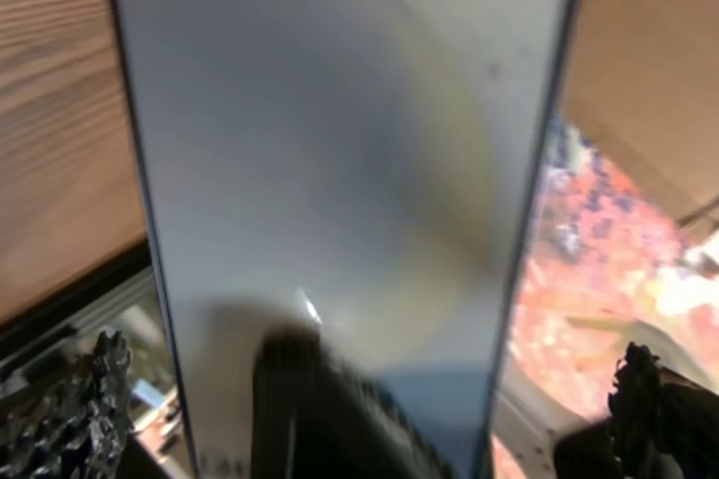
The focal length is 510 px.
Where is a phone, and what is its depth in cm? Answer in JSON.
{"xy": [343, 38], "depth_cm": 8.1}
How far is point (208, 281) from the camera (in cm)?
10.2
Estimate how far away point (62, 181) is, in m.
0.233
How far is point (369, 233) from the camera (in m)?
0.095
